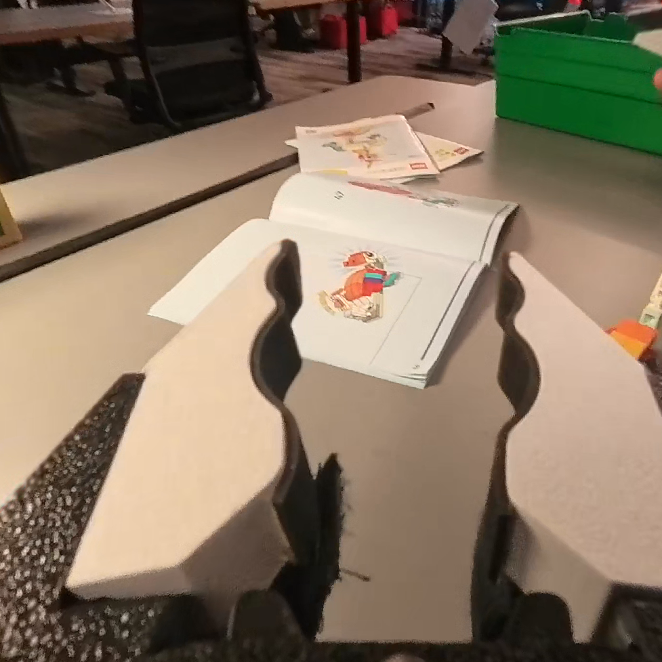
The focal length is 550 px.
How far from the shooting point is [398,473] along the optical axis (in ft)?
0.74

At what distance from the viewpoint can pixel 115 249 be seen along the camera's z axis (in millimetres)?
408

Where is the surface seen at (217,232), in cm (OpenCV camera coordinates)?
(-8.1, -7.6, 42.1)

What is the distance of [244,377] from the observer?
0.308ft

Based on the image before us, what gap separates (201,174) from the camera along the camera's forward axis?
0.53m

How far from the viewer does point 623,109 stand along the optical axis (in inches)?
20.35

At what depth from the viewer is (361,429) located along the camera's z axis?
24.7cm

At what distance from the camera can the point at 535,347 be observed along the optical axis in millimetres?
94

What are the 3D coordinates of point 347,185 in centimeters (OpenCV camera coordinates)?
(1.7, -11.4, 41.9)

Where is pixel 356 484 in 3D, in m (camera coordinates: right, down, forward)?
(0.012, 0.061, 0.224)

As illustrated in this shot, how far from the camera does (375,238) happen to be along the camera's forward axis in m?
0.39

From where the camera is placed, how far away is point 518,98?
609 millimetres
